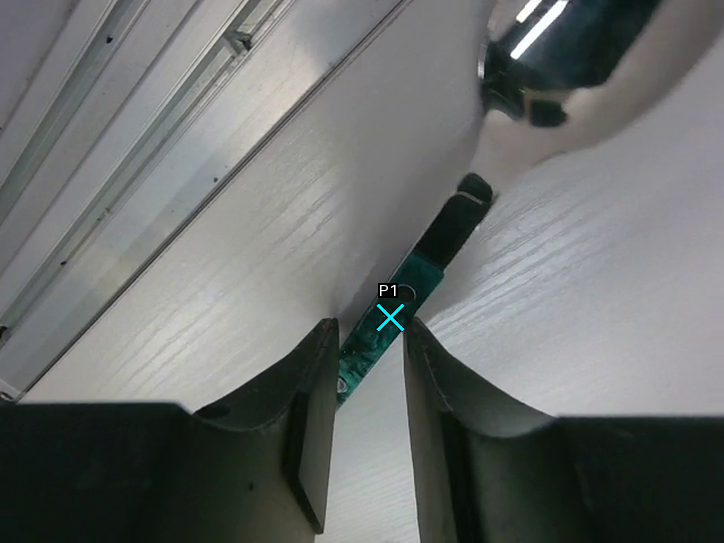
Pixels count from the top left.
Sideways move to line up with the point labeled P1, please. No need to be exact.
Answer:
right by 6 mm
